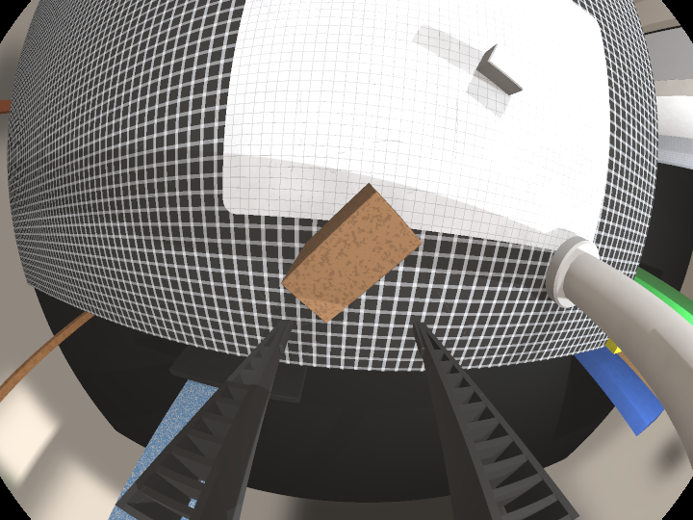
1. Is it the case that the block at 503,70 is closer to the camera than the surface at 228,348?
Yes.
2. Is the surface at 403,190 nearer to the camera than the box at 349,254, or the other way round?
Of the box at 349,254 and the surface at 403,190, the camera is closer to the box at 349,254.
3. Would you say the surface at 508,393 or the surface at 197,182 is farther from the camera?
Of the two, the surface at 508,393 and the surface at 197,182, the farther is the surface at 508,393.
4. Straight-line distance, the block at 503,70 to the box at 349,254?
A straight line from the block at 503,70 to the box at 349,254 would be 20.6 centimetres long.
5. Give me the direct distance from the surface at 403,190 to the surface at 508,393.
The 3D distance between the surface at 403,190 and the surface at 508,393 comes to 219.8 centimetres.
